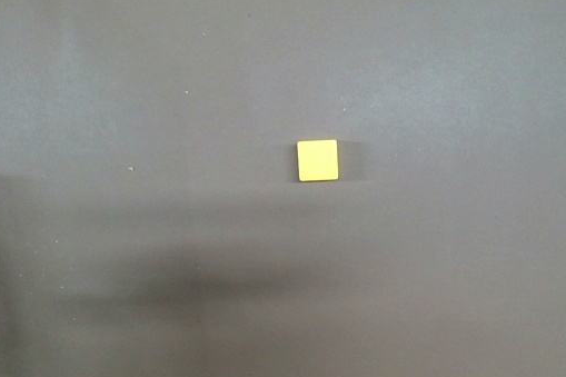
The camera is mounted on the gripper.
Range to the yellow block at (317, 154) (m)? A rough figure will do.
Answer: 0.56 metres
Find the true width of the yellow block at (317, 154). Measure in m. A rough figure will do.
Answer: 0.05 metres
